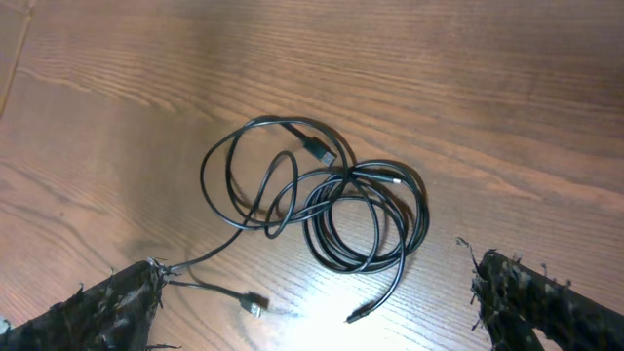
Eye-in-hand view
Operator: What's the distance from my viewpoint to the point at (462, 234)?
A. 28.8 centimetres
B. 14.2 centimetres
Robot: A. 28.8 centimetres
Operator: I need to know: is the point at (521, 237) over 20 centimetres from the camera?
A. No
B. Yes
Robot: B. Yes
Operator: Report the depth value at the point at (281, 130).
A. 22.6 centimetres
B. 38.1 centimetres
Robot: B. 38.1 centimetres
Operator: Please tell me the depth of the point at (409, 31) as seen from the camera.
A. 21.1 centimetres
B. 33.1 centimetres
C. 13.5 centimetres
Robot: B. 33.1 centimetres
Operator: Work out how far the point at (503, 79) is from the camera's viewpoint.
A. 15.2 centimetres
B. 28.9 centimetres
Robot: B. 28.9 centimetres
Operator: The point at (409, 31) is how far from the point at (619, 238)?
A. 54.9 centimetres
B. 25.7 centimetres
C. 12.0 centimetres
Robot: B. 25.7 centimetres
